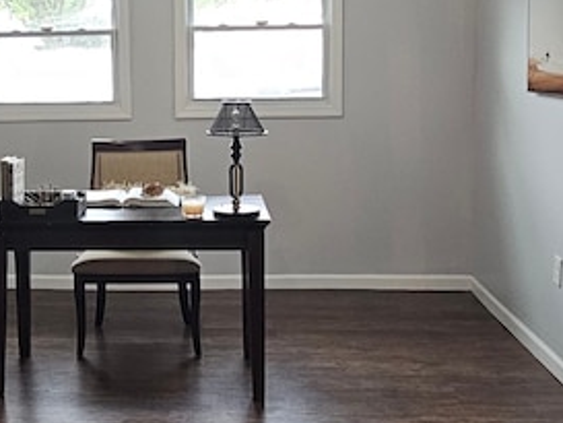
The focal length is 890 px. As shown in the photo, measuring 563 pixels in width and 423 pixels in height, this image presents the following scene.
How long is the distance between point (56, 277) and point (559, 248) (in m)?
2.85

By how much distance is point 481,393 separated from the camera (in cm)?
372

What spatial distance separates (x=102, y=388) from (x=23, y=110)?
79.9 inches

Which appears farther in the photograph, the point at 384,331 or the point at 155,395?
the point at 384,331

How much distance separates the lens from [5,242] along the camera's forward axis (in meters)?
3.42

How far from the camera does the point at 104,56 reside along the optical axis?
16.4 ft

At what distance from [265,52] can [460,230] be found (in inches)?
59.1

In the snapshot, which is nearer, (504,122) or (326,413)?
(326,413)

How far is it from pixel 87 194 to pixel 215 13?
1.55 m

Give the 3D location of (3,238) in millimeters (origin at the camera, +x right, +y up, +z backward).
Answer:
(-1090, -106, -3405)

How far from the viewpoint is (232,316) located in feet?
15.5

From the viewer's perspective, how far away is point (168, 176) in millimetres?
4324

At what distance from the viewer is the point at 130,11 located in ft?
16.1

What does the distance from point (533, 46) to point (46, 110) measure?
2.67m

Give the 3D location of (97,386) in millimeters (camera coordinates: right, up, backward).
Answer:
(-766, -727, -3689)

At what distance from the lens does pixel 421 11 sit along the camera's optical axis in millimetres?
4956

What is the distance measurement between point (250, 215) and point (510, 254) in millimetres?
1667

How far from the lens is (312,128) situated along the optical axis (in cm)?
504

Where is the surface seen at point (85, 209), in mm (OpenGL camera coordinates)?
(-815, 9, -3637)

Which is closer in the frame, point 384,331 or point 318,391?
point 318,391

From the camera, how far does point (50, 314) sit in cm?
470
